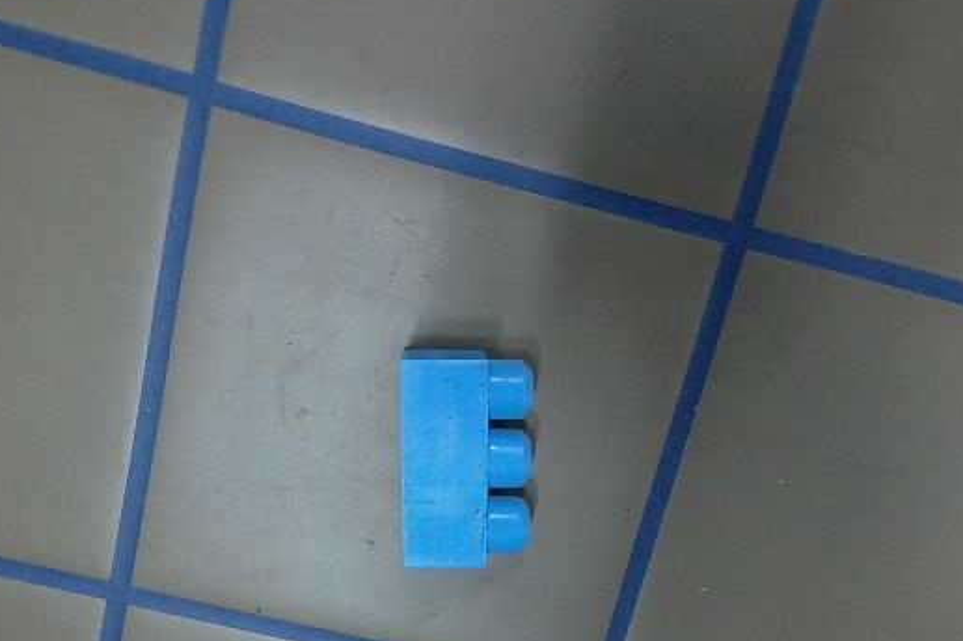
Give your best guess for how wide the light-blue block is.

2.2 in.

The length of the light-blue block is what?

3.8 in.

